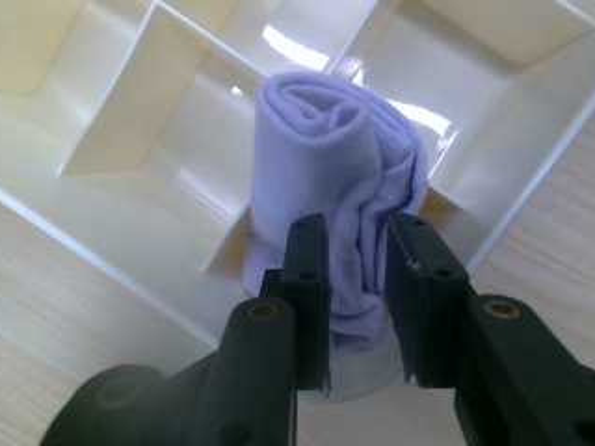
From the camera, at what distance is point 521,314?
0.063 m

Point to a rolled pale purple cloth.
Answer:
(328, 140)

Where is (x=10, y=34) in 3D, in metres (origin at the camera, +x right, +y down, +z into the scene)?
(-0.107, -0.070, 0.156)

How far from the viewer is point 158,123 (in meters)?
0.171

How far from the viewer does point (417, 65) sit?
15.9 cm

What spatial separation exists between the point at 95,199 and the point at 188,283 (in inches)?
1.71

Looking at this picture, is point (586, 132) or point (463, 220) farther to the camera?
point (586, 132)

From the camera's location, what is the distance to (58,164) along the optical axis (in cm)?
14.0

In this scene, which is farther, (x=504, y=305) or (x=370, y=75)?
(x=370, y=75)

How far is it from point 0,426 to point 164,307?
17.7 centimetres

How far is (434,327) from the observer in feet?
0.234

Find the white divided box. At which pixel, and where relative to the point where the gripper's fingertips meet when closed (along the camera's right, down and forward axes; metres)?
[114,242], offset (-0.066, -0.001, 0.003)

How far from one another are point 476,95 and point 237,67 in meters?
0.098

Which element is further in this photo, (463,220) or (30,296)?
(30,296)

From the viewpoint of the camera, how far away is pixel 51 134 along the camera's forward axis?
16.0cm

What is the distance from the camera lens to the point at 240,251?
0.140m

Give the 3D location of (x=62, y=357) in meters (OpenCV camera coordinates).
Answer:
(-0.113, 0.065, 0.201)

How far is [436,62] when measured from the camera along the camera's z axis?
0.517ft

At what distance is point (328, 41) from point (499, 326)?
136 mm
